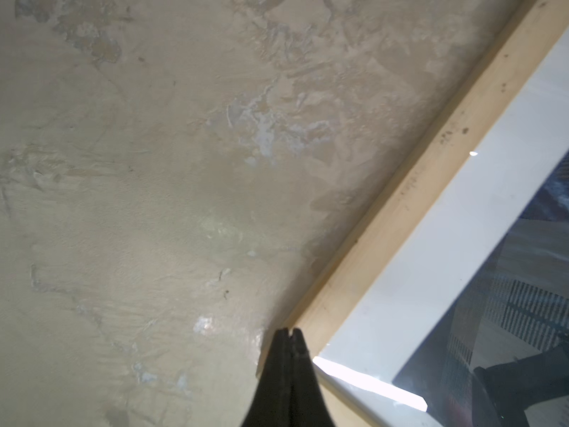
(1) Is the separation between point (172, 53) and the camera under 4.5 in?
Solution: No.
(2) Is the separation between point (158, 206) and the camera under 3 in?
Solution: No.
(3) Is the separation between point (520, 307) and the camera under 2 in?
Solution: No.
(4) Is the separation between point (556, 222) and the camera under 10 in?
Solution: Yes.
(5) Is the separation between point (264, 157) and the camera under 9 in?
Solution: Yes.
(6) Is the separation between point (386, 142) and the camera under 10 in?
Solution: Yes.
